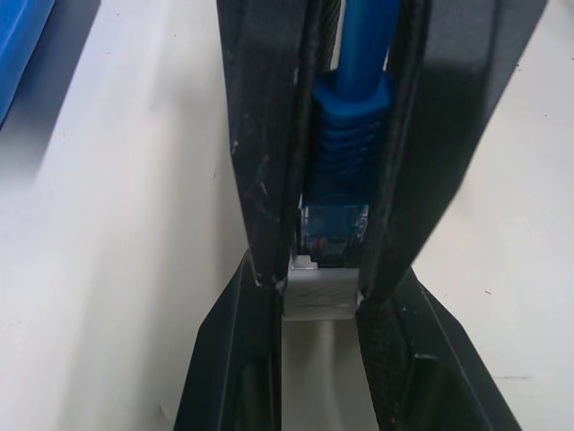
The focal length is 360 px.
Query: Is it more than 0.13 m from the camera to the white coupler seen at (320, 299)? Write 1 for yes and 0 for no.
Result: 0
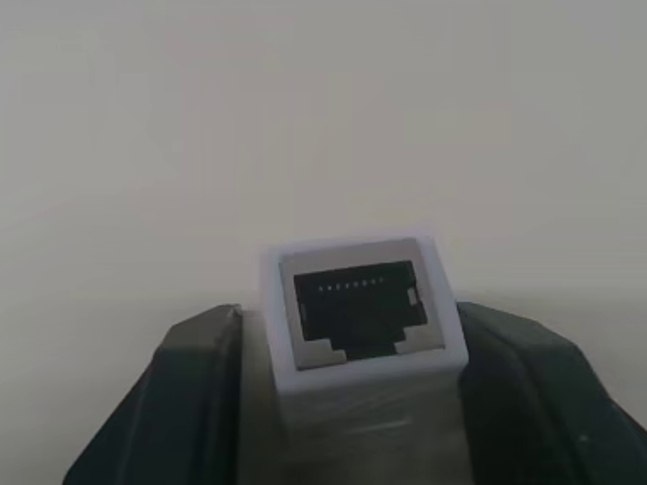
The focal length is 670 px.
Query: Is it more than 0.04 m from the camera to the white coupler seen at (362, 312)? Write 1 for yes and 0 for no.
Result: 1
